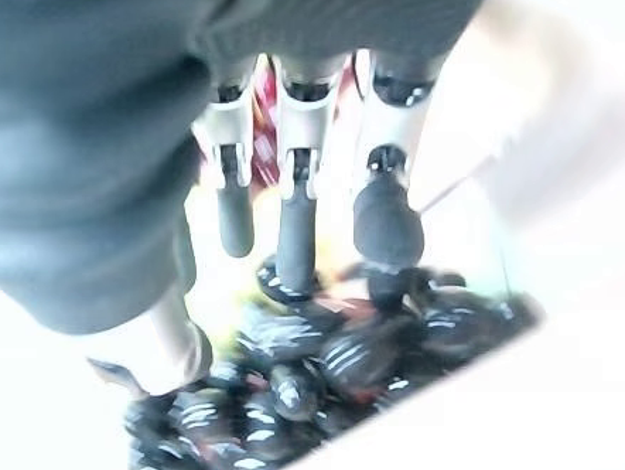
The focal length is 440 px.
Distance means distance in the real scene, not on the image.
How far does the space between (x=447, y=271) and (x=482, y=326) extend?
4.3 centimetres

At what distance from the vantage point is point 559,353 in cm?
11.0

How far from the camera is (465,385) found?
0.399ft

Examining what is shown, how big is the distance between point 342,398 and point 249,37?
122mm

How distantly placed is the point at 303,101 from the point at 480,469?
0.365 feet

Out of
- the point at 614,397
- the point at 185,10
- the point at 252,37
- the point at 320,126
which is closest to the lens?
the point at 185,10

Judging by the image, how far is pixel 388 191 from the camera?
0.132 metres

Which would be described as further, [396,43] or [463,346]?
[463,346]

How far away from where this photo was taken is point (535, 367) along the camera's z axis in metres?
0.113

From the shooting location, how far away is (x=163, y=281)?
0.078 m

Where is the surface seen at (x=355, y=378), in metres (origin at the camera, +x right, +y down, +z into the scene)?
(0.015, 0.049, 0.154)

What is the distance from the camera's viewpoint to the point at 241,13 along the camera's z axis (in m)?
0.065

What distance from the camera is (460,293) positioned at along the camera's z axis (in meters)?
0.170

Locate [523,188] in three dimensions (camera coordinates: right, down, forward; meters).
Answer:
(0.092, -0.019, 0.222)

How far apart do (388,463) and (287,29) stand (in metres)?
0.111

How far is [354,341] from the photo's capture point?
0.156 metres

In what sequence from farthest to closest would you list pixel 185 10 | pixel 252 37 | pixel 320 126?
pixel 320 126 > pixel 252 37 > pixel 185 10

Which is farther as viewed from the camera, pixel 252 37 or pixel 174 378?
pixel 174 378

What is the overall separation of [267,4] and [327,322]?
4.55 inches

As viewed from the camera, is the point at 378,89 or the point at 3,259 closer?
the point at 3,259

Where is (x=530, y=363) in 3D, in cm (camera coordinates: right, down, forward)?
(5.1, 3.1, 11.4)

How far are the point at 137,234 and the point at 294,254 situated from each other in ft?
0.342

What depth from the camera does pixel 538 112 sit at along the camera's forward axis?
0.232 meters
